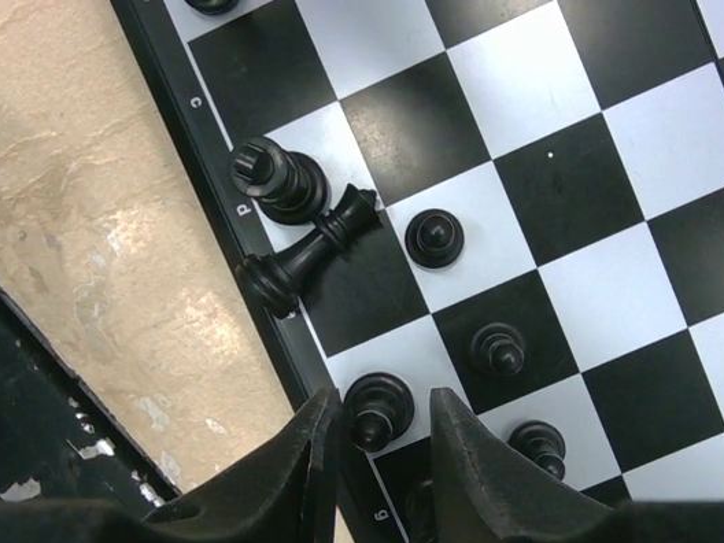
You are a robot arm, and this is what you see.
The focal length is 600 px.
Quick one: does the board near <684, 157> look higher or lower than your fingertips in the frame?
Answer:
higher
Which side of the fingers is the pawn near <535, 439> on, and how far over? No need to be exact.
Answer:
right 4 centimetres
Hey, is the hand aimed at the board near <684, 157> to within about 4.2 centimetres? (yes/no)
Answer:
no
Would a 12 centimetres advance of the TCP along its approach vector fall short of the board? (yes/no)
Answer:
no
